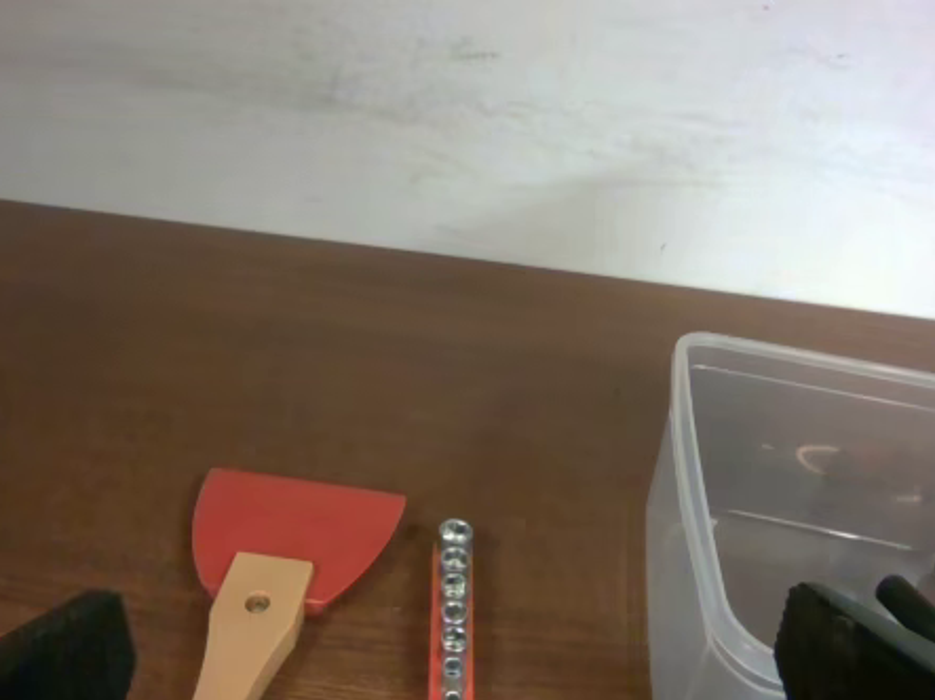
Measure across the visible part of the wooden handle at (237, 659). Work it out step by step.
Actual span ~ 2.6 cm
Edge pixels: (206, 650), (275, 671)
Apparent span = sqrt((275 - 206)**2 + (671 - 650)**2) = 72 px
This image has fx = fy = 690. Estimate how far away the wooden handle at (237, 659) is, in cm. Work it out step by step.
Distance = focal length * actual span / apparent span = 690 * 2.6 / 72 = 24.9 cm
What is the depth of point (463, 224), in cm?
60.9
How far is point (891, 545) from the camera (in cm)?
36.2
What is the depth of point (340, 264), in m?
0.58
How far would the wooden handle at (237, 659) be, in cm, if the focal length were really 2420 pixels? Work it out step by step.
Distance = focal length * actual span / apparent span = 2420 * 2.6 / 72 = 87.4 cm
